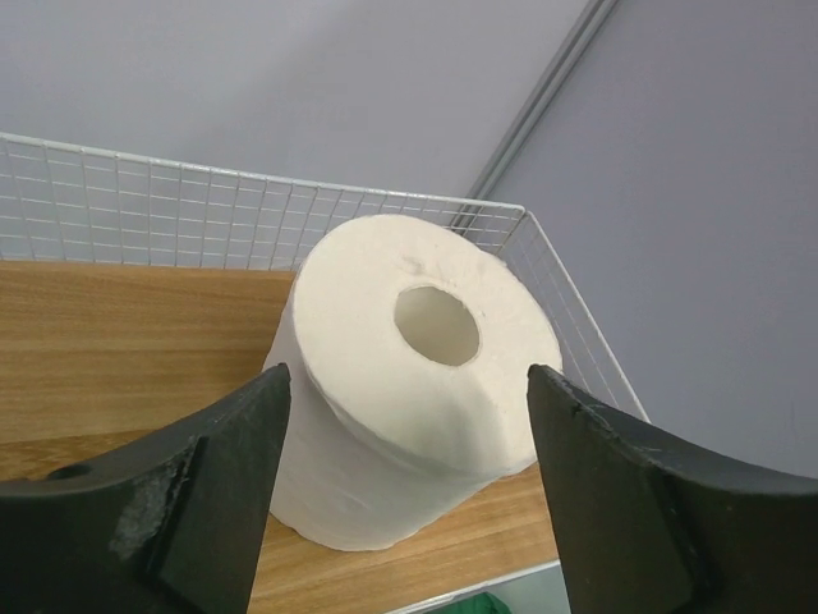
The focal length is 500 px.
Prompt: How far does the roll @ <399, 457> sit from the gripper fingertips?
Response: Approximately 3.0 cm.

